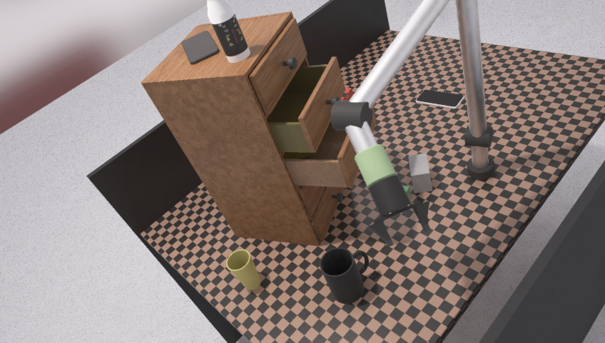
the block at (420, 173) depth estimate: 121 centimetres.
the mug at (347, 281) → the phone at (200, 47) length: 63 centimetres.
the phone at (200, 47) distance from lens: 102 centimetres.
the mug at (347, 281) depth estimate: 101 centimetres.
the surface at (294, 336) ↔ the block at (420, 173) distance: 54 centimetres.
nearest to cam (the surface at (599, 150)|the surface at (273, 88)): The surface at (273, 88).
